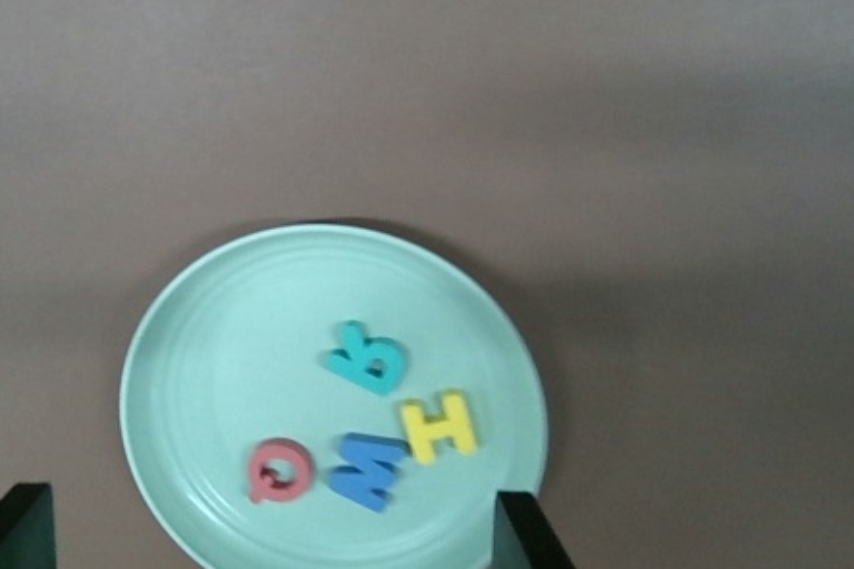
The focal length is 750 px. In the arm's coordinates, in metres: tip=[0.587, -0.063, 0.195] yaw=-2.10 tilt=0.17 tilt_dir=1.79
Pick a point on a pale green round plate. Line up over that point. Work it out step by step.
Pale green round plate: pixel (228, 373)
Where the gripper would land: (353, 292)
Gap right in the image ≈ -0.063 m
Gap up in the image ≈ -0.043 m
Image right, in the arm's axes = (cos(yaw), sin(yaw)) = (cos(-2.10), sin(-2.10)) = (-0.505, -0.863)
Image up, in the arm's axes = (-sin(yaw), cos(yaw)) = (0.863, -0.505)
Move = gap right × image right + gap up × image up = -0.063 × (-0.505, -0.863) + (-0.043) × (0.863, -0.505) = (-0.005, 0.076) m
New position = tip + move = (0.587, -0.063) + (-0.005, 0.076) = (0.582, 0.013) m
Length of the move = √((-0.005)² + 0.076²) = 0.076 m
Lined up to begin with (within 0.02 m)? 0.076 ≥ 0.02, so no
